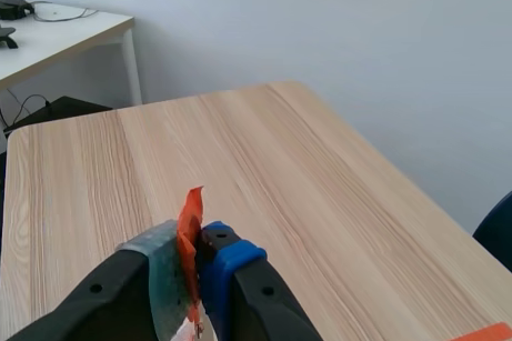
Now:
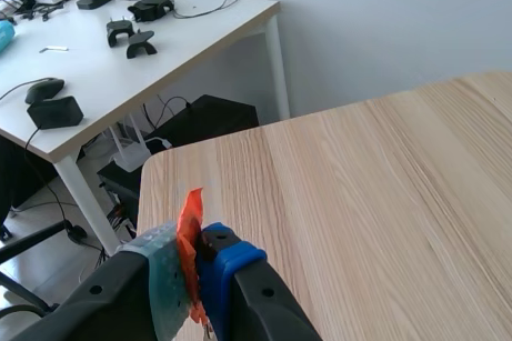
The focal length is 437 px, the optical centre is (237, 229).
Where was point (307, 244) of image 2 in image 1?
[150, 189]
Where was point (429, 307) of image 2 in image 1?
[234, 222]
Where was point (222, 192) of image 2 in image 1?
[82, 156]
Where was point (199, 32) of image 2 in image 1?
[59, 35]
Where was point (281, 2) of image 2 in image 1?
[136, 18]
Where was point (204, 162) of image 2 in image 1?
[66, 135]
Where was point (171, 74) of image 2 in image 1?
[33, 67]
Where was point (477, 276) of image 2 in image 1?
[266, 202]
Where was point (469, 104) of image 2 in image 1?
[272, 101]
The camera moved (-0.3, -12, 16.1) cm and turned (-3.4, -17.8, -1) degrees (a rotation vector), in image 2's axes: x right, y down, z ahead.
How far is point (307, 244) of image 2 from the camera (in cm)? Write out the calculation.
In image 1: (150, 189)
Lens distortion: small
Corrected for the turn = (150, 189) rotated by (3.4, 17.8, 1) degrees = (288, 163)
Disparity in y = 163 - 244 = -81 px
Pixels from centre = 163 - 229 = -66 px
Depth = (focal length * move down - pixels from centre * move ahead) / disparity = (437 * (-12) - (-66) * 16.1) / (-81) = (-5244 - (-1062.6)) / (-81) = -4181.4 / (-81) = 51.6 cm
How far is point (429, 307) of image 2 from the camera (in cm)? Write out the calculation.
In image 1: (234, 222)
Lens distortion: small
Corrected for the turn = (234, 222) rotated by (3.4, 17.8, 1) degrees = (375, 196)
Disparity in y = 196 - 307 = -111 px
Pixels from centre = 196 - 229 = -33 px
Depth = (focal length * move down - pixels from centre * move ahead) / disparity = (437 * (-12) - (-33) * 16.1) / (-111) = (-5244 - (-531.3)) / (-111) = -4712.7 / (-111) = 42.5 cm
